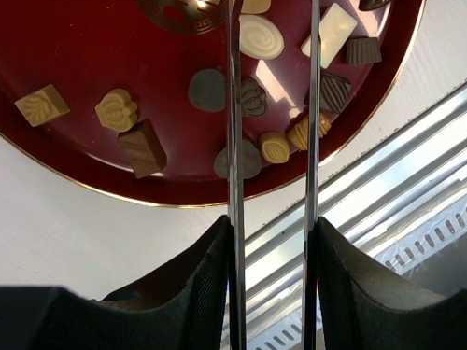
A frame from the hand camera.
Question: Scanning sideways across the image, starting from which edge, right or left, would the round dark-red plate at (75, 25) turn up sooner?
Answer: left

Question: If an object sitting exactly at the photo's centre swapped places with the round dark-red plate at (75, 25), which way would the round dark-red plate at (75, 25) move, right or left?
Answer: right

